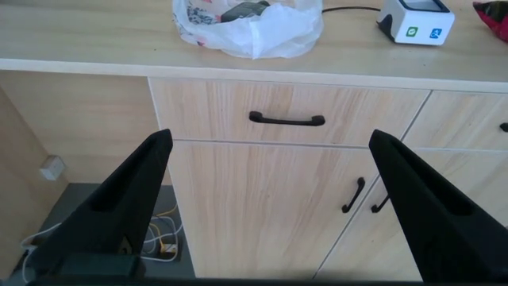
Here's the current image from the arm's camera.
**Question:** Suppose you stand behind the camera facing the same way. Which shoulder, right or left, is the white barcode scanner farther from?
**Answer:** left

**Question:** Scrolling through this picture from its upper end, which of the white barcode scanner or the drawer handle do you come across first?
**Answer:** the white barcode scanner

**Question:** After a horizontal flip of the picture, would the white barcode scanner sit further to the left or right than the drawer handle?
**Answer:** left

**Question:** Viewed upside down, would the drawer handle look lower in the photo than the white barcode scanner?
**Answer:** no

